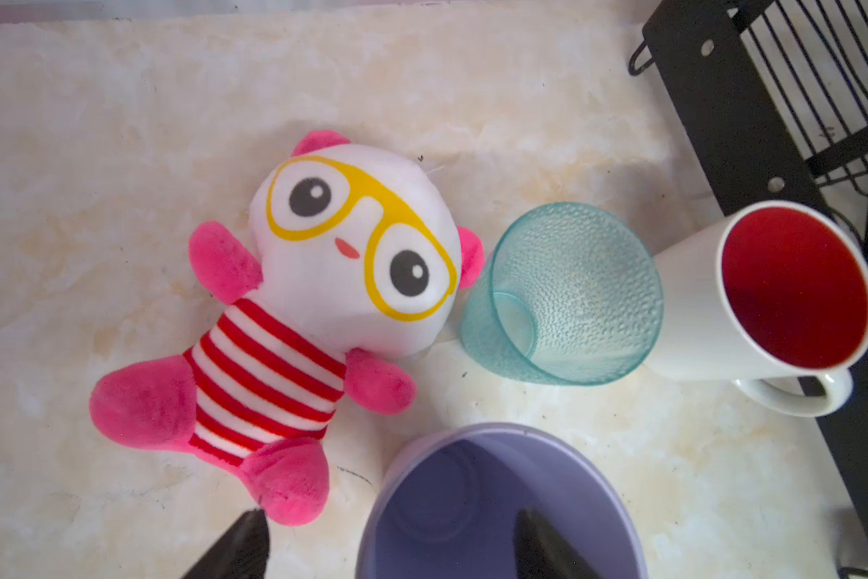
From the viewpoint of someone looking back toward the camera, is the panda plush left of the teal cup?
[A] yes [B] no
Answer: B
Suppose a pointer is wrongly resting on the white red-lined mug instead of the teal cup. To fix it, should it slide left or right in the picture?
[A] left [B] right
Answer: A
Would turning the camera to the left make the white red-lined mug drift toward the edge of the frame?
[A] yes [B] no
Answer: A
